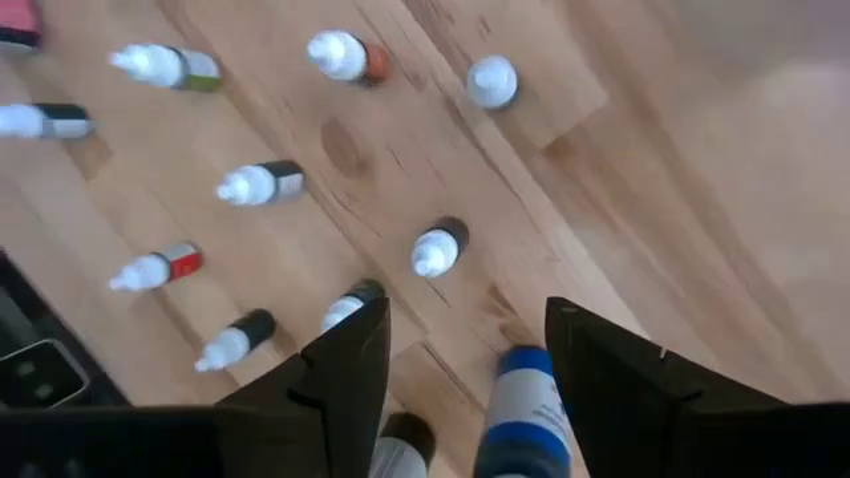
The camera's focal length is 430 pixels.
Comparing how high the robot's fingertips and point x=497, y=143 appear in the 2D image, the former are lower.
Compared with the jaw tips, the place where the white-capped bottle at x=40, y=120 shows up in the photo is higher.
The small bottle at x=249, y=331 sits 16.7 cm from the gripper's fingertips.
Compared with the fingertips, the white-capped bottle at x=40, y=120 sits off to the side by 21.6 cm to the left.
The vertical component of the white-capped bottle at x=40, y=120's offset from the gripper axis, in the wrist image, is 3.6 cm up.
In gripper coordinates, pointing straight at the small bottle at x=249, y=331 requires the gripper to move down.
